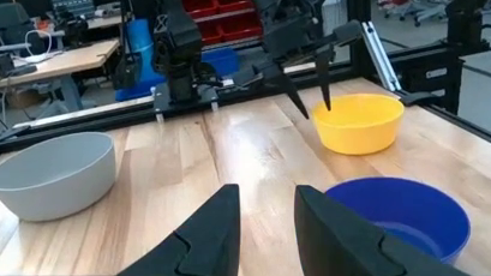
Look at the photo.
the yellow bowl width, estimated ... 10 cm.
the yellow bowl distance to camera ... 48 cm.
